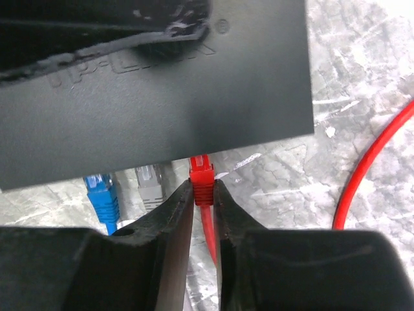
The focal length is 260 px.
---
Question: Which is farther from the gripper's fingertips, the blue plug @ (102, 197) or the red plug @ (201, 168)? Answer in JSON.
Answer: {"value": "blue plug"}

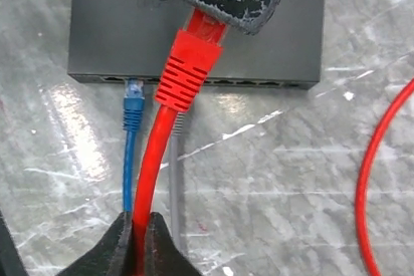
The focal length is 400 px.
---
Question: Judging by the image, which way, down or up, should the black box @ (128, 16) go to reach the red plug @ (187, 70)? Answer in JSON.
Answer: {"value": "down"}

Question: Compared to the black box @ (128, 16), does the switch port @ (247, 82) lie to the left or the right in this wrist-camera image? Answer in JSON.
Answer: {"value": "right"}

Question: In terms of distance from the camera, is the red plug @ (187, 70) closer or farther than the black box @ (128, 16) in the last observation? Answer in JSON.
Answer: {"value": "closer"}

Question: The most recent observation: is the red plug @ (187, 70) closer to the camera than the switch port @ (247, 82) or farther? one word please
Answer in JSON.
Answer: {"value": "closer"}

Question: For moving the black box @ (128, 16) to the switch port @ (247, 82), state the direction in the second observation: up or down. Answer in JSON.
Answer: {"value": "down"}

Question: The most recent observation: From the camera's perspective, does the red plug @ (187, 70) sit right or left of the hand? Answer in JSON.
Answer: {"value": "right"}

